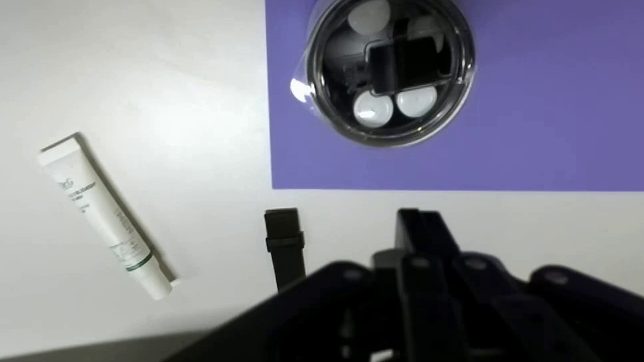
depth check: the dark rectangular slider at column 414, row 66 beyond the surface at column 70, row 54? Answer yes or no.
no
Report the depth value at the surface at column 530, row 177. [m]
0.383 metres
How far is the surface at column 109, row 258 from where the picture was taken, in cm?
40.7 centimetres
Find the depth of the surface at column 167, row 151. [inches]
14.4 inches
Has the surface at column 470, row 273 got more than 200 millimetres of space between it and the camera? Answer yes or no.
no
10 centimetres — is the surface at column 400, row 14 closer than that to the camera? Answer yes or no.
no
